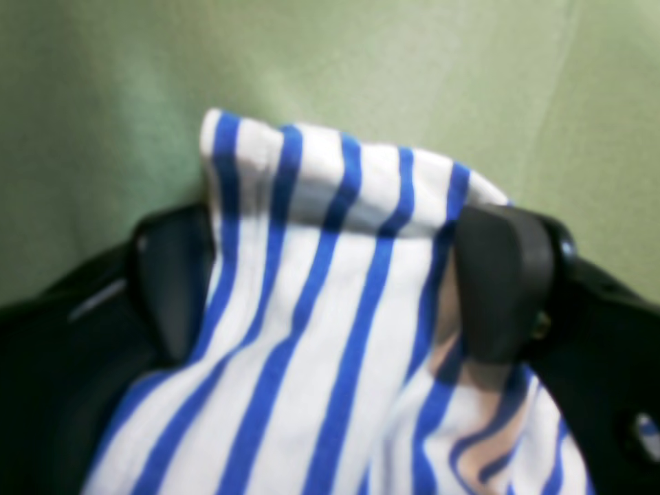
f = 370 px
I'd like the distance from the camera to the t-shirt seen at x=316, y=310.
approximately 3.9 in
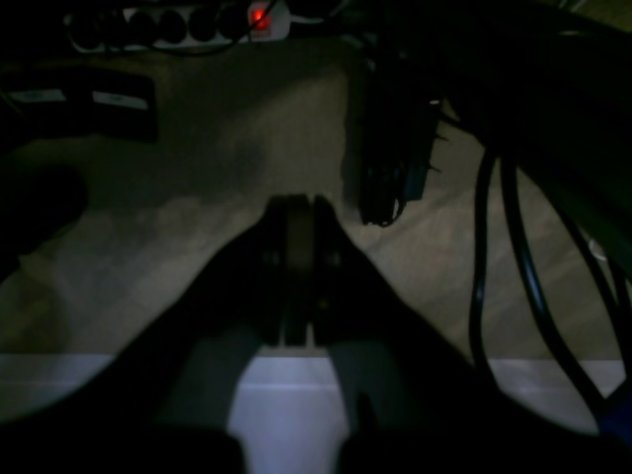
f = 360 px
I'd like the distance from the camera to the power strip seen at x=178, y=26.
approximately 17.5 in
